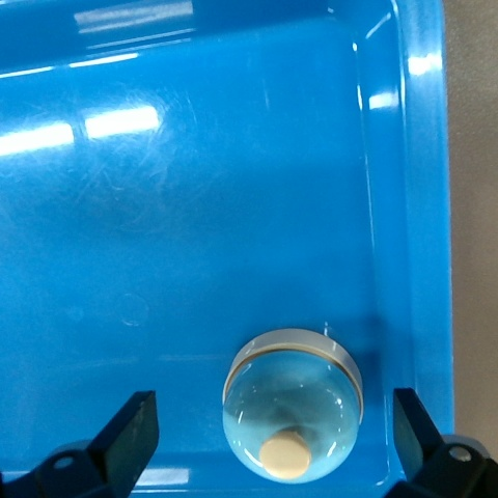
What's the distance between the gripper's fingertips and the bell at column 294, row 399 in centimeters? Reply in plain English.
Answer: I estimate 1.2 centimeters.
